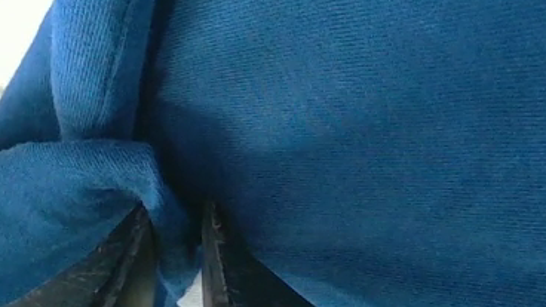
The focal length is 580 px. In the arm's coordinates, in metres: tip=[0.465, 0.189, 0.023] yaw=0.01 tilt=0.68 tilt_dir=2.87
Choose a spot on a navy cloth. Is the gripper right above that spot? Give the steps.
Navy cloth: at (359, 20)
Where the gripper would land: (177, 218)
Gap right in the image ~ 0.035 m
Gap up in the image ~ 0.066 m
Image right, in the arm's axes = (cos(yaw), sin(yaw)) = (cos(0.01), sin(0.01)) = (1.000, 0.010)
Image up, in the arm's axes = (-sin(yaw), cos(yaw)) = (-0.010, 1.000)
Move = gap right * image right + gap up * image up = 0.035 * (1.000, 0.010) + 0.066 * (-0.010, 1.000) = (0.034, 0.066) m
Target = tip + move = (0.465, 0.189) + (0.034, 0.066) = (0.499, 0.255) m
Distance to move = sqrt(0.034**2 + 0.066**2) = 0.074 m
Lined up (within 0.02 m)? 0.074 >= 0.02, so no
